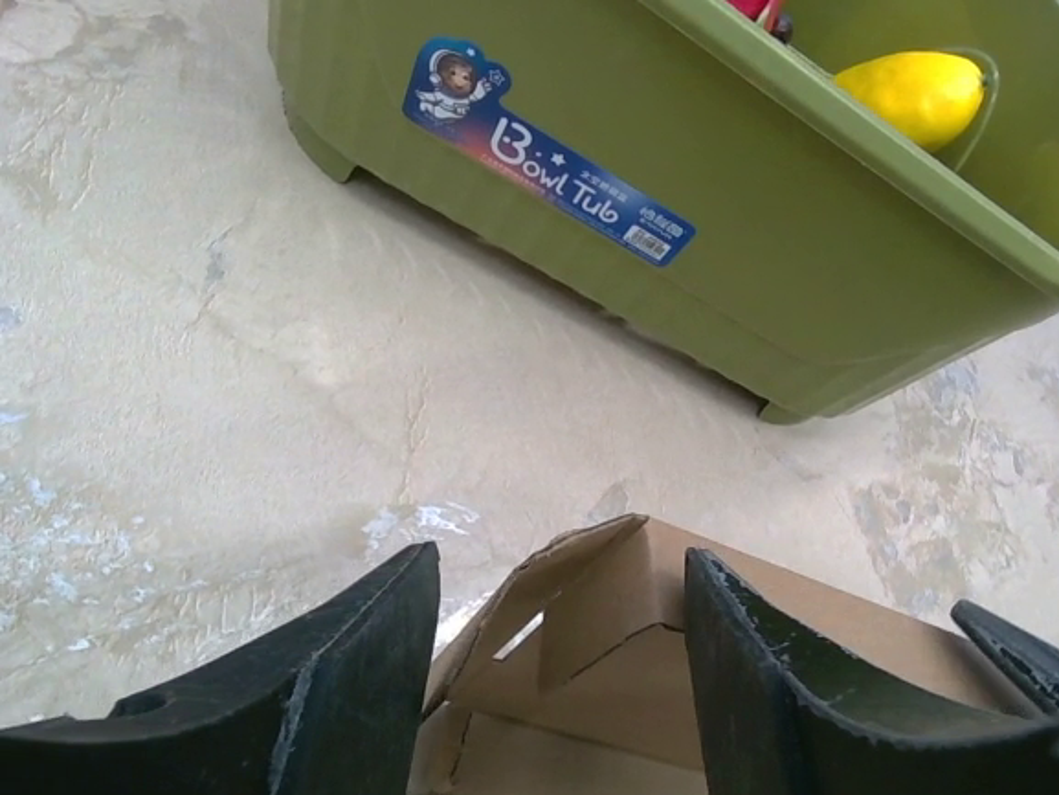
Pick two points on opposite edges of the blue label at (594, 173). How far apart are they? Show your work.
Actual size ≈ 11.9 cm
Edges: (413, 65), (695, 234)
Size in the image = √((695 − 413)² + (234 − 65)²) = 329 px
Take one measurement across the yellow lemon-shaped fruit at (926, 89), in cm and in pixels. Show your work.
Actual size ≈ 6.3 cm
Edges: (882, 57), (971, 122)
Size in the image = √((971 − 882)² + (122 − 57)²) = 110 px
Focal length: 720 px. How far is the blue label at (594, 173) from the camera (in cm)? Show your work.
Distance from the camera = focal length × actual size ÷ size in the image = 720 × 11.9 ÷ 329 = 26.0 cm
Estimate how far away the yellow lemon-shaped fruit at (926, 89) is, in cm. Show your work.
Distance from the camera = focal length × actual size ÷ size in the image = 720 × 6.3 ÷ 110 = 41.2 cm
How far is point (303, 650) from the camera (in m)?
0.09
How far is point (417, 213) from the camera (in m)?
0.34
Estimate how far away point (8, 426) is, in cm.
22.5
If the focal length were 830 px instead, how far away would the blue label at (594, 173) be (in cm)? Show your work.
Distance from the camera = focal length × actual size ÷ size in the image = 830 × 11.9 ÷ 329 = 30.0 cm
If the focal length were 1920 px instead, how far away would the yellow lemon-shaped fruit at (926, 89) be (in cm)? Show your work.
Distance from the camera = focal length × actual size ÷ size in the image = 1920 × 6.3 ÷ 110 = 110.0 cm
